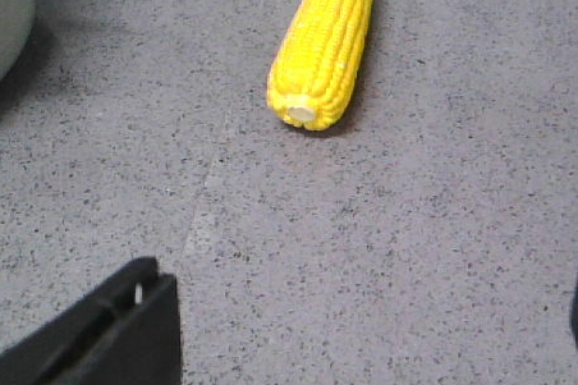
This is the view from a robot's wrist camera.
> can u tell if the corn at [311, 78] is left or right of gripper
left
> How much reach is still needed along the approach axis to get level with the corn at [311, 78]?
0.249 m
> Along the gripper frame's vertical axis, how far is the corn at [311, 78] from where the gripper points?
0.031 m down
